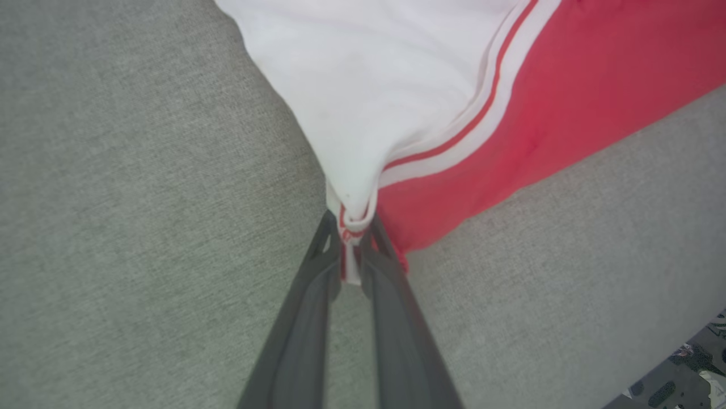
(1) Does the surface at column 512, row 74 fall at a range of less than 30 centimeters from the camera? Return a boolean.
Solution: True
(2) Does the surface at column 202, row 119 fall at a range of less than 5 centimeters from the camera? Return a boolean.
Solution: False
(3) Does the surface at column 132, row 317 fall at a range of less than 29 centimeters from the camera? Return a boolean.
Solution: True
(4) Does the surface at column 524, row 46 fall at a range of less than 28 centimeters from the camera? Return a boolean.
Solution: True
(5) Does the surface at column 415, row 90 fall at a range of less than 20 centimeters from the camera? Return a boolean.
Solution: True
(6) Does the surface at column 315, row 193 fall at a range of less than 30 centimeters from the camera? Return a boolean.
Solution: True
